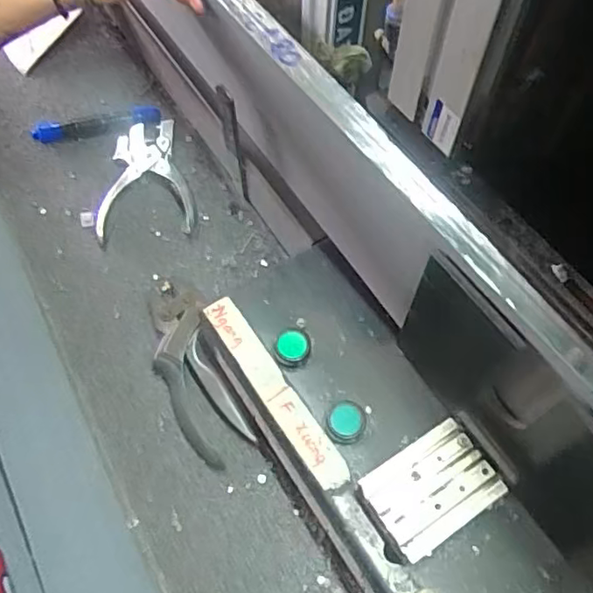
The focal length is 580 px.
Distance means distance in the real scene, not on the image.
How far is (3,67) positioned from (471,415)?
618 mm

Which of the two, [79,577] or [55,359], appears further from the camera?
[55,359]

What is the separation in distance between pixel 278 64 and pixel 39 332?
0.325 m

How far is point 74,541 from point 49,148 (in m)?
0.394

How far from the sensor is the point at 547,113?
363 mm

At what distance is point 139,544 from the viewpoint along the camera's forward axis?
0.452 m

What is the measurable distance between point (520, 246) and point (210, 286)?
0.314m

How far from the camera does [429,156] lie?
12.84 inches

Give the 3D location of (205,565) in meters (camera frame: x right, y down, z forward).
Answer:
(-0.070, 0.207, 0.449)

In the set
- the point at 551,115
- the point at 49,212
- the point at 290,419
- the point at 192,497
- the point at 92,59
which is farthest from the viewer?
the point at 92,59

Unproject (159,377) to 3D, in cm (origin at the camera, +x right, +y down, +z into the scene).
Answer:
(-12.1, 7.1, 51.5)

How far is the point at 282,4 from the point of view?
0.422 meters

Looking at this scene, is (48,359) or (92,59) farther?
(92,59)

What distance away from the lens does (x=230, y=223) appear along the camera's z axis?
58.9 cm

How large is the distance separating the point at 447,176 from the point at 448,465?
18.8 centimetres

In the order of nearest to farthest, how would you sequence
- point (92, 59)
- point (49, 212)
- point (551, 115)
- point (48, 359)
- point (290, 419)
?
1. point (551, 115)
2. point (290, 419)
3. point (48, 359)
4. point (49, 212)
5. point (92, 59)

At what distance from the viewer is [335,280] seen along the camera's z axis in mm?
478

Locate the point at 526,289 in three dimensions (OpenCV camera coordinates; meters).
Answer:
(0.121, -0.003, 0.308)

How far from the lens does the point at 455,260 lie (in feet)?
1.072

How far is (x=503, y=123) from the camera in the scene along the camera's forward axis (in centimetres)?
37.5

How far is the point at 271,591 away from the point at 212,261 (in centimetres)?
29.2

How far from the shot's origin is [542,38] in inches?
11.01

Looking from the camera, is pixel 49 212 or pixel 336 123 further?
pixel 49 212
